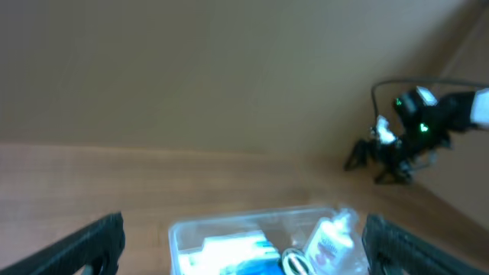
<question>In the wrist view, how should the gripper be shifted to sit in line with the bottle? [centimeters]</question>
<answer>14 right, 27 down</answer>
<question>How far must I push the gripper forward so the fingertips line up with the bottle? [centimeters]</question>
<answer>22</answer>
